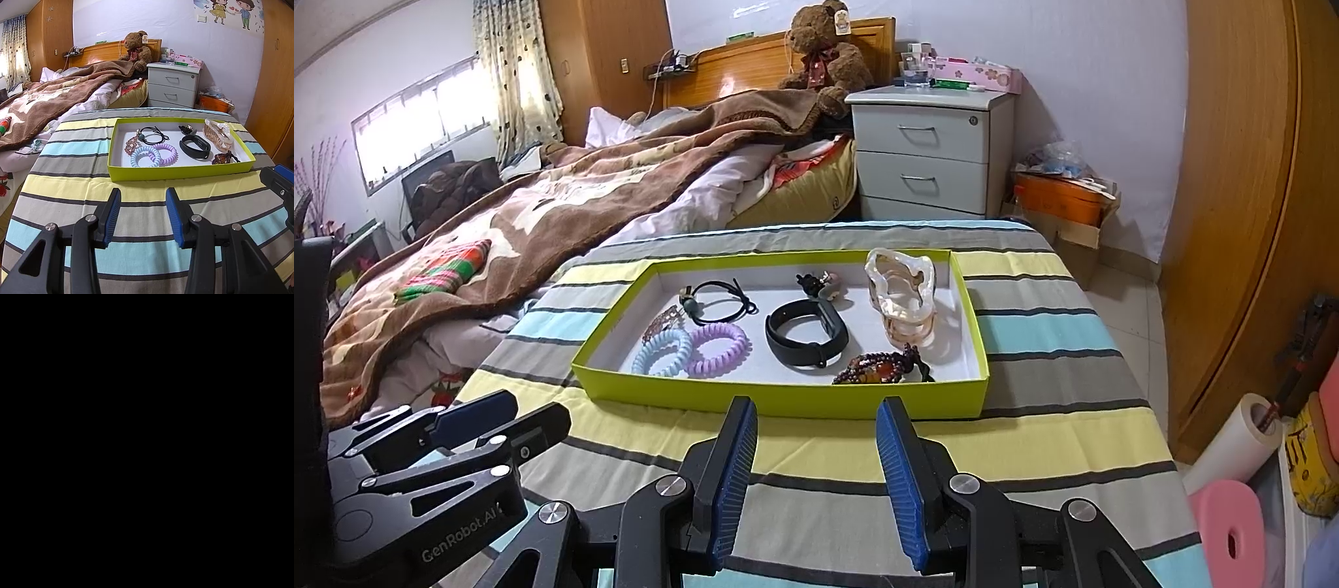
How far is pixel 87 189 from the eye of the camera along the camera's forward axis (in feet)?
0.640

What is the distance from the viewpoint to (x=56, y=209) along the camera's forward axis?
16.0cm

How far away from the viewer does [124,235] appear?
0.146m

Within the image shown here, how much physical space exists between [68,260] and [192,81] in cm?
109.5

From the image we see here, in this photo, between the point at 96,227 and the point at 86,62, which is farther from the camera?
the point at 86,62

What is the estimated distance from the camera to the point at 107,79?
2.653 feet

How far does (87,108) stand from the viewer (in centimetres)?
58.4

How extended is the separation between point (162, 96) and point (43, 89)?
46.49 inches

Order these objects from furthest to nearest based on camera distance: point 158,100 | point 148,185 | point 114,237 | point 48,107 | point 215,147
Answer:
1. point 158,100
2. point 48,107
3. point 215,147
4. point 148,185
5. point 114,237

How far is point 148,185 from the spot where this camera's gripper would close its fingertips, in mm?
82

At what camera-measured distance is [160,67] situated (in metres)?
0.916

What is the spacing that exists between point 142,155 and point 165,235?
14.9 cm

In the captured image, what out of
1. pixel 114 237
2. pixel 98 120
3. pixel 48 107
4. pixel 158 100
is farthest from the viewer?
pixel 158 100

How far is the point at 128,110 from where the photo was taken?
0.410m

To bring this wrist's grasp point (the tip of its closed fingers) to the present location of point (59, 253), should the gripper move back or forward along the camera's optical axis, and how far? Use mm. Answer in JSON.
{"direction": "back", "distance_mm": 81}

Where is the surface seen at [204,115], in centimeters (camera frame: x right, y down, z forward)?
(18.3, -10.2, 41.2)

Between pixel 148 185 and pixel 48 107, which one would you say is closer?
pixel 148 185

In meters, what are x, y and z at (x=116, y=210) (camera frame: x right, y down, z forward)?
(-0.023, 0.047, 0.094)

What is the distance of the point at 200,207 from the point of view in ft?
0.587

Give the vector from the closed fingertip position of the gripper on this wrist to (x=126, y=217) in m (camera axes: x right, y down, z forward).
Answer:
(-0.022, 0.050, 0.038)

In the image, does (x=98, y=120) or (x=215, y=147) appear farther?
(x=98, y=120)

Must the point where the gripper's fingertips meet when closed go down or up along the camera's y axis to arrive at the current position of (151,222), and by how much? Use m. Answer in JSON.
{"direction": "down", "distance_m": 0.055}

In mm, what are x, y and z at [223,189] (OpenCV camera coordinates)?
(130, 70, 202)

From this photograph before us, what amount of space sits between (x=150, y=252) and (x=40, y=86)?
1652 millimetres

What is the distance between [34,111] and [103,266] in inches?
29.43

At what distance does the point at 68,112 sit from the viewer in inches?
20.72

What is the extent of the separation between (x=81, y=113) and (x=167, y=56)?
108.5 centimetres
